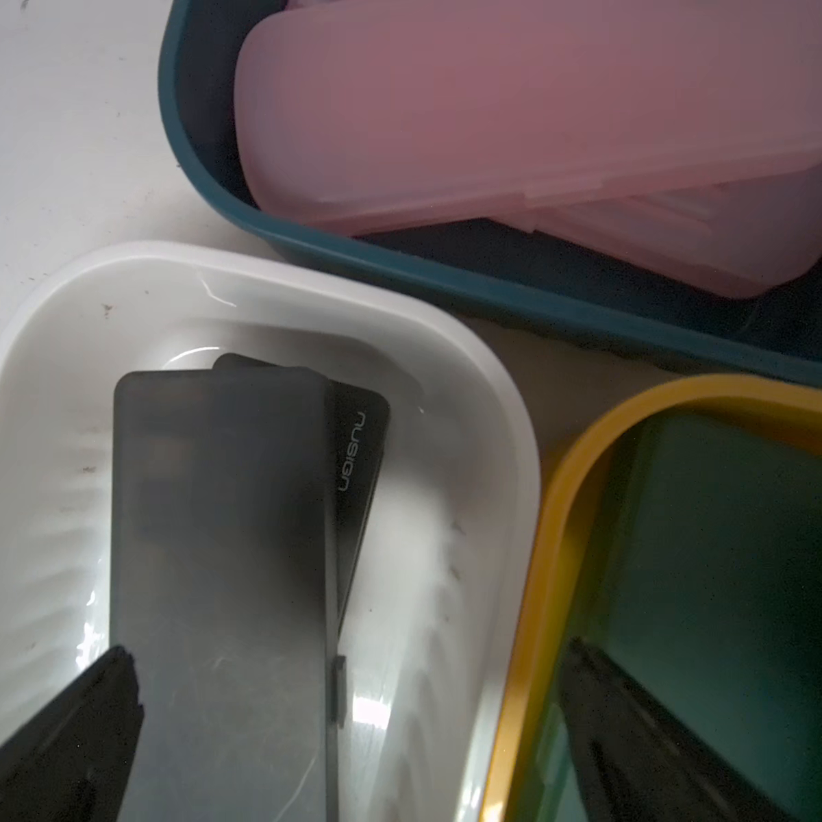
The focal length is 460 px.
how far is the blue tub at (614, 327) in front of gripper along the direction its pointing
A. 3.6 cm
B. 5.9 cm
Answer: B
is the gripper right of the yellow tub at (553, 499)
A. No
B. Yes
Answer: A
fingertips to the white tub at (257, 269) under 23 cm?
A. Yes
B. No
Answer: A
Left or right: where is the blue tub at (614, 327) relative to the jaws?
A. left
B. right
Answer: B
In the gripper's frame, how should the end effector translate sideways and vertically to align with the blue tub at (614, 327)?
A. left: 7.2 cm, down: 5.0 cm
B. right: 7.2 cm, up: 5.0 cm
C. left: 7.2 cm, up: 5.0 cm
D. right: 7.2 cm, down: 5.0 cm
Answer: B
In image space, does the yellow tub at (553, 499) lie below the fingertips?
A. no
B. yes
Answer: A
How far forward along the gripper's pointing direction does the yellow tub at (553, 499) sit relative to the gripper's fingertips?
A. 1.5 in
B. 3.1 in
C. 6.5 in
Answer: A
